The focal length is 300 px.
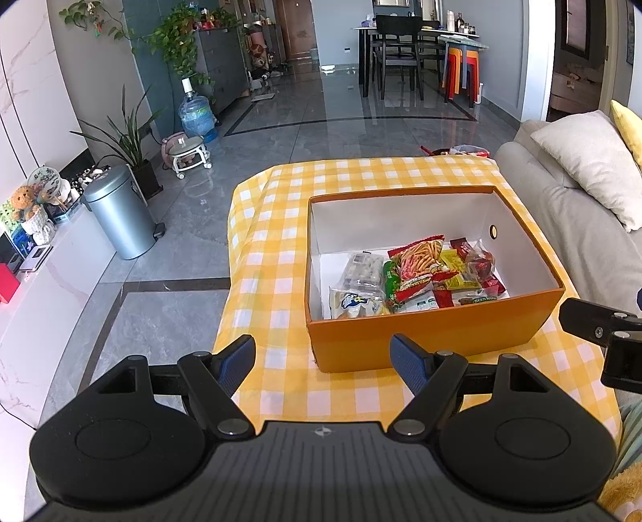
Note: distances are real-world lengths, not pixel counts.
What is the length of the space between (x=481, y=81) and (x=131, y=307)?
3280mm

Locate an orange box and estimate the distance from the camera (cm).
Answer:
(433, 333), 29.1 cm

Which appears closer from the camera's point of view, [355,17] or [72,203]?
[72,203]

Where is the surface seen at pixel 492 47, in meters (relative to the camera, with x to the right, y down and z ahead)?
(1.521, -1.981, 1.810)

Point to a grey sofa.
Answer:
(582, 225)

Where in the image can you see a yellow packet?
(457,269)

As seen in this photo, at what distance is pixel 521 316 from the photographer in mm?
281

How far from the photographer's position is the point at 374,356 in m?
0.322

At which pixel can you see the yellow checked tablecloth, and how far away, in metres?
(273, 248), 0.522 metres

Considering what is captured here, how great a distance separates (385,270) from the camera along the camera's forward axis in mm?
415

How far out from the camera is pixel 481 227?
0.457 meters

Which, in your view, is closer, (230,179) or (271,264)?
(271,264)

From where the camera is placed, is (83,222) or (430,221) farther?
(83,222)

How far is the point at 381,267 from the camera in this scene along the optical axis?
1.400ft

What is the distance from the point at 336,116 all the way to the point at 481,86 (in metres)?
1.512

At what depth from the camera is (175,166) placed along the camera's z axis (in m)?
1.670

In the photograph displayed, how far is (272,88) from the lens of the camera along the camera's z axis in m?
3.350

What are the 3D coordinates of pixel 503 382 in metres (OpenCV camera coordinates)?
(0.052, 0.033, 0.071)

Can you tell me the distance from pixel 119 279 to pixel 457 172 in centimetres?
136.7

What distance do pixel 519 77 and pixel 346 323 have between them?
253.9 cm

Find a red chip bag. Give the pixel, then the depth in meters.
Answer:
[419,264], 0.354 meters

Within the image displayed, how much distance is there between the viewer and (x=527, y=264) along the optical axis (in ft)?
1.101

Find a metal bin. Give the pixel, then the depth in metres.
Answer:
(118, 213), 1.063 metres
